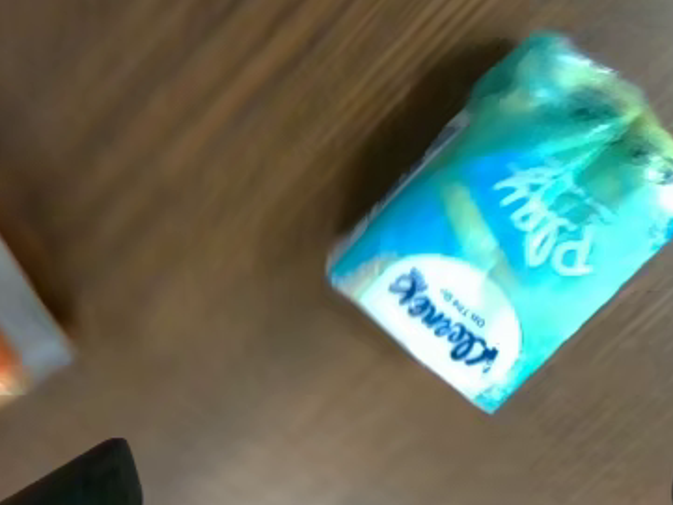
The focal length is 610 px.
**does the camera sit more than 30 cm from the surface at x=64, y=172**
nope

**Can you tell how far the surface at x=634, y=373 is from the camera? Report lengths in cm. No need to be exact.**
16

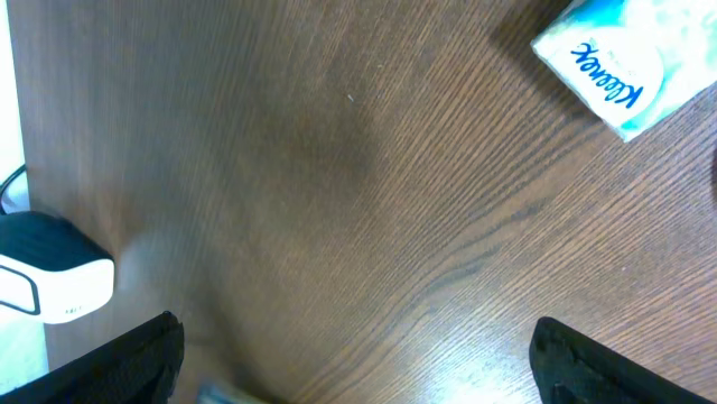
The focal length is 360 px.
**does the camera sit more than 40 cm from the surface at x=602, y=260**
nope

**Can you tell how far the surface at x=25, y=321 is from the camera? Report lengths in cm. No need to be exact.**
56

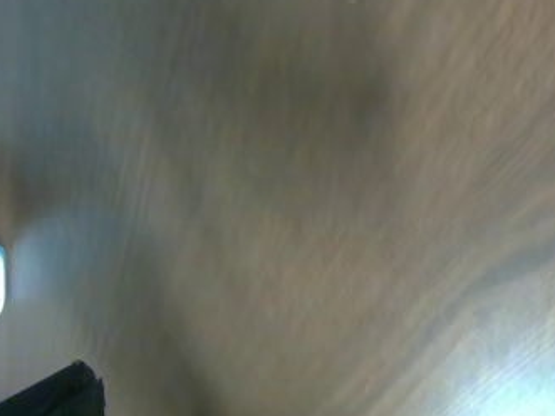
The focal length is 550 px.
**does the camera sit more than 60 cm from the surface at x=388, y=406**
nope

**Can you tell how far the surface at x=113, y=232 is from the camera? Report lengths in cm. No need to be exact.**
34

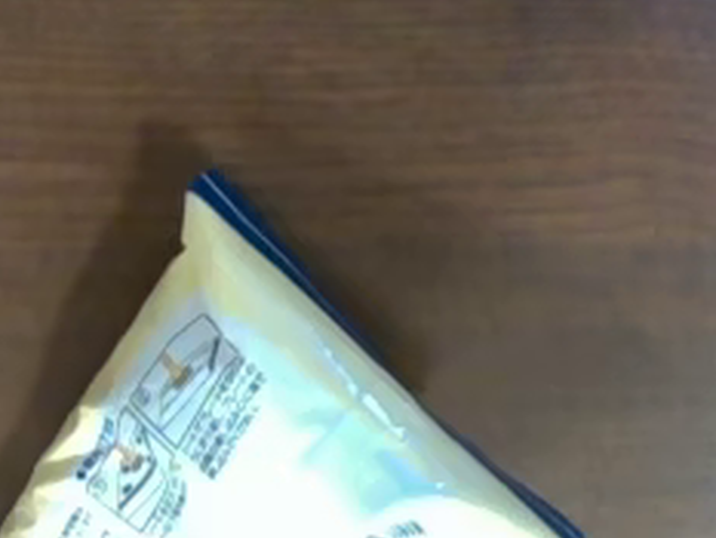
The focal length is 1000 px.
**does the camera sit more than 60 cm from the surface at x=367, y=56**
nope

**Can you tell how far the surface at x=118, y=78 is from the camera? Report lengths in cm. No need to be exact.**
27

